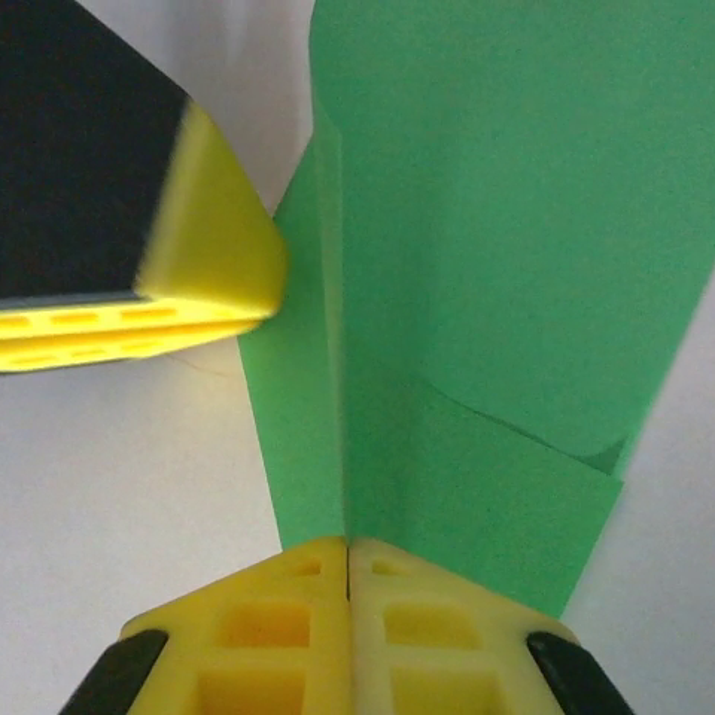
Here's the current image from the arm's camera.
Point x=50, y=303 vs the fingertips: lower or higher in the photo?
higher
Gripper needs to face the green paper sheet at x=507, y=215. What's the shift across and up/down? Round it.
0.03 m to the right; 0.04 m up
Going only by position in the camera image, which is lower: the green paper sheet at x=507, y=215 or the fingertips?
the fingertips
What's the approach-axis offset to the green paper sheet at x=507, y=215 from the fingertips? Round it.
about 0.05 m
